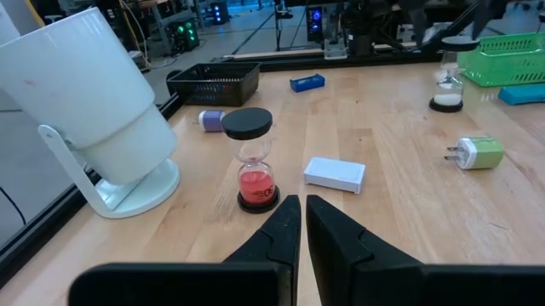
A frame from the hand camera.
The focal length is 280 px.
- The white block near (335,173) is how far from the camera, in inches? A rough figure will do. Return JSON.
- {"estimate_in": 12}
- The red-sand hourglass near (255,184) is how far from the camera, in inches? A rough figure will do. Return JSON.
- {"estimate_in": 11}
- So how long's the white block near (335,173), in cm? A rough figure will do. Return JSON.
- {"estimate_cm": 6}
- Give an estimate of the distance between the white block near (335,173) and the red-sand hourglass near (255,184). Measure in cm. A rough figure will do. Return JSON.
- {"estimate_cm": 9}
